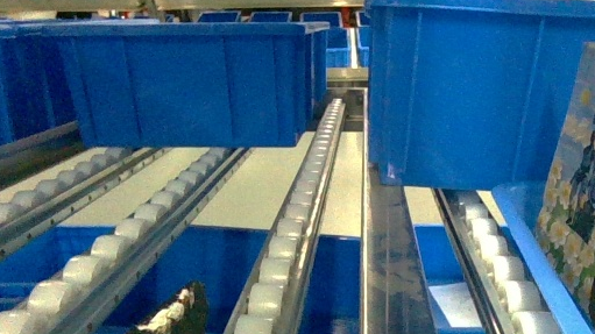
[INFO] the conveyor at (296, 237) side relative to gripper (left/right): left
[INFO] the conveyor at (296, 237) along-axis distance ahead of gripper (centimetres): 25
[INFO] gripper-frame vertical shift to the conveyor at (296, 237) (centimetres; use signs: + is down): 17
